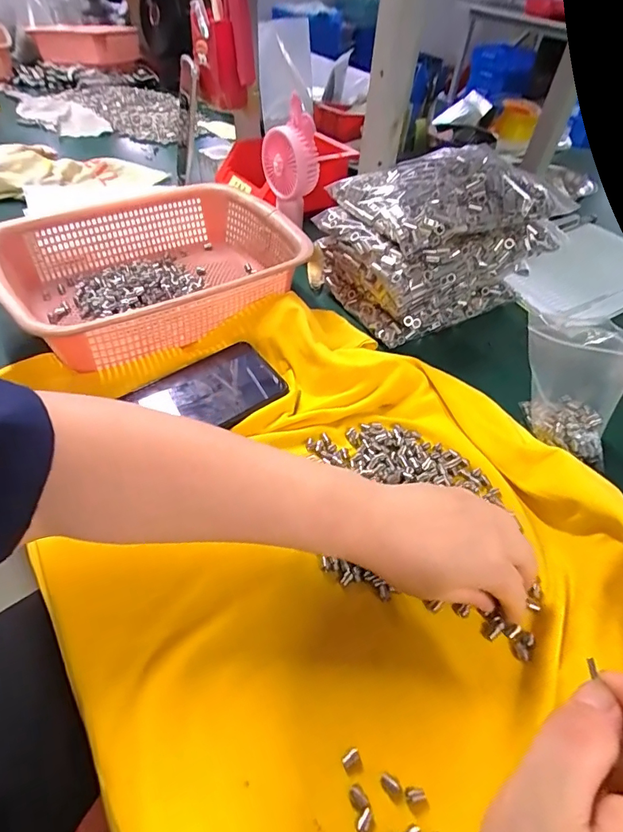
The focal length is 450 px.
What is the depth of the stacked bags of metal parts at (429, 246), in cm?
50.4
